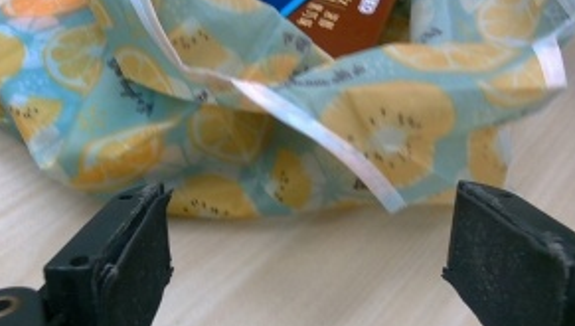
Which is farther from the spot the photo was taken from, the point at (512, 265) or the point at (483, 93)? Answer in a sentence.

I'd go with the point at (483, 93).

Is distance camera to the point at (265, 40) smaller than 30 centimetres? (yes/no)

yes

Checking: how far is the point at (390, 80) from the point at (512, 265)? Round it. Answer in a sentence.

That's roughly 9 centimetres.

